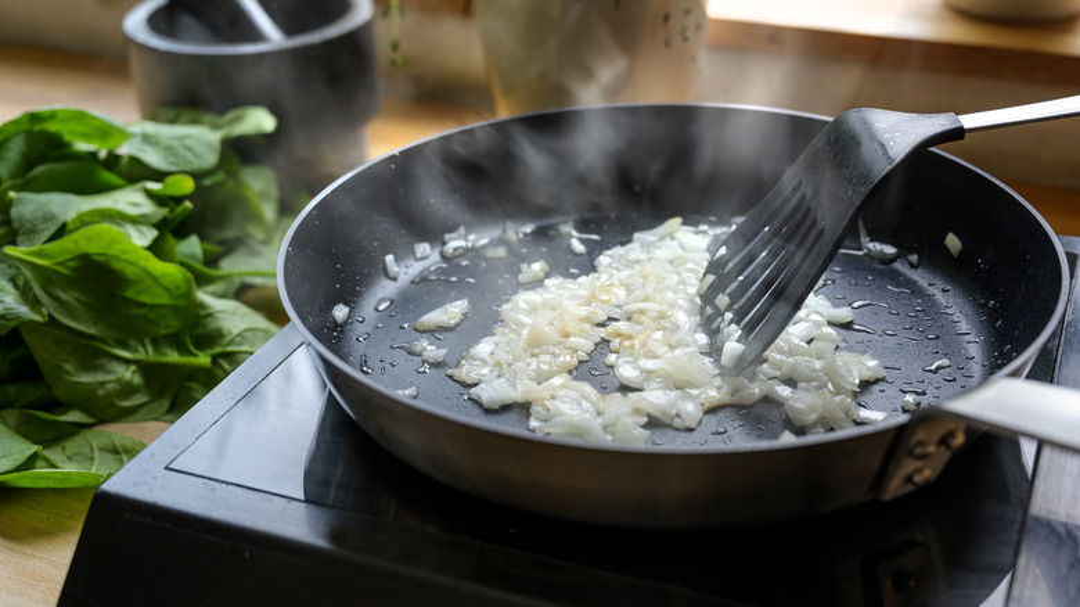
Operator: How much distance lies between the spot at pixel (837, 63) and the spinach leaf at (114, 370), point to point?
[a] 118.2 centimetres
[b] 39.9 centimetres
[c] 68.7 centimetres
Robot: [b]
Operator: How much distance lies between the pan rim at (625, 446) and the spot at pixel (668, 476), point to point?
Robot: 1.7 centimetres
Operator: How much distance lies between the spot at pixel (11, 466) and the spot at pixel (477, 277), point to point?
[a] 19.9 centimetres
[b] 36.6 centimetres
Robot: [a]
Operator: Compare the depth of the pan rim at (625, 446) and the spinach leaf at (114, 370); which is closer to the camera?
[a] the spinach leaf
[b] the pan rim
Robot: [b]
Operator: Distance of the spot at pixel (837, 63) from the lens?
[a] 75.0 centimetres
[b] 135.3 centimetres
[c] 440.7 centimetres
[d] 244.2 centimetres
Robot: [a]
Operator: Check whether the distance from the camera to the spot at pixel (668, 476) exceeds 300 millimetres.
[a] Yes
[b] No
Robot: [a]
